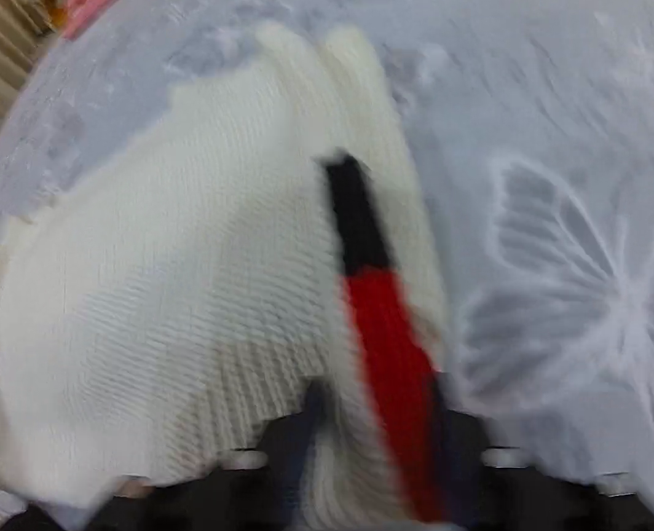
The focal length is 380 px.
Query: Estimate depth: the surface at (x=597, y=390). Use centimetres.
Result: 11.0
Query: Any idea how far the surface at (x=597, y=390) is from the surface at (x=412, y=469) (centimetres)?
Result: 7.6
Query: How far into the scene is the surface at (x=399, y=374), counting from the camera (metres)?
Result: 0.114
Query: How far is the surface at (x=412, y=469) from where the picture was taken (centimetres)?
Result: 10.5
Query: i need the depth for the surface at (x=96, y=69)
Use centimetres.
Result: 45.9
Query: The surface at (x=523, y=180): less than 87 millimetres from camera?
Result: No.
